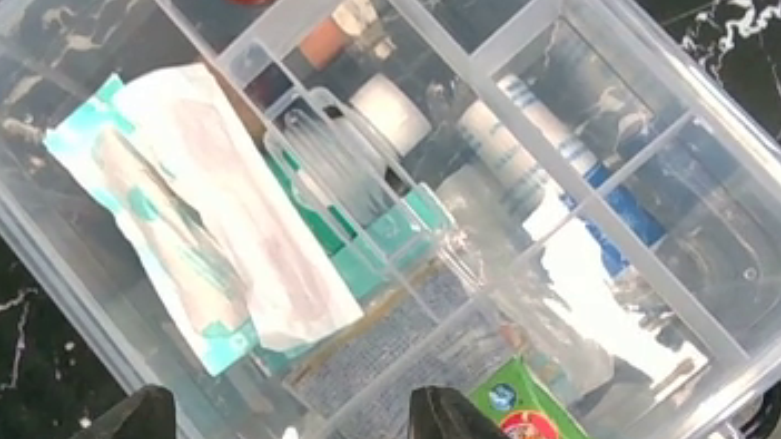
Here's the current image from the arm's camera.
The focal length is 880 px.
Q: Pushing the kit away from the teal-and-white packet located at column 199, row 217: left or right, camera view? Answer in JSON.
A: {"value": "left"}
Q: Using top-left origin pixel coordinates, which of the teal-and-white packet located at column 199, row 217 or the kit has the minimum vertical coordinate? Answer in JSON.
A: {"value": "the kit"}
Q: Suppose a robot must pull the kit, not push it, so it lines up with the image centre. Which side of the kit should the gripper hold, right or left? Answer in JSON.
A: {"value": "right"}
